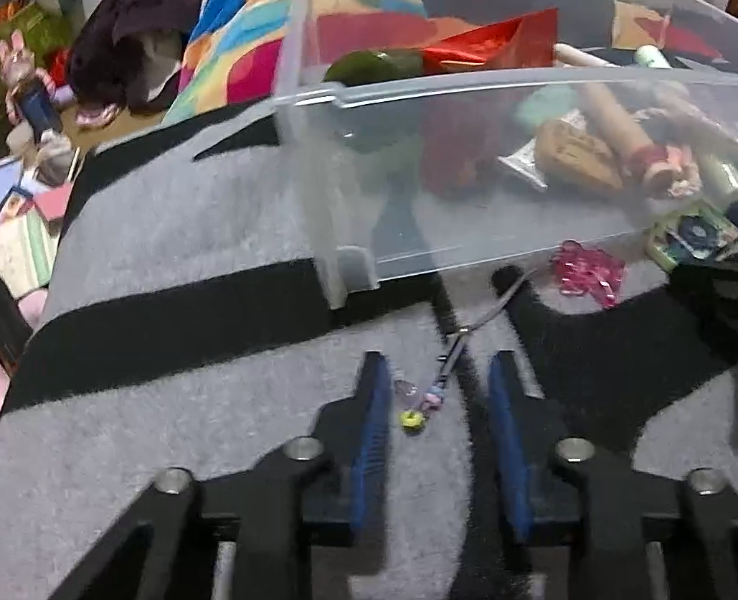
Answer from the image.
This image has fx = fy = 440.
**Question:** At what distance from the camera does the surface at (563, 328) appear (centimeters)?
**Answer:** Its depth is about 13.3 cm.

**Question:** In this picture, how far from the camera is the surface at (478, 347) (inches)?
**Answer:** Its depth is about 5.3 in.

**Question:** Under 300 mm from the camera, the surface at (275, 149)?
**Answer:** Yes

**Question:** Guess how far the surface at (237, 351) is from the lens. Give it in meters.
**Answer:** Looks like 0.141 m.

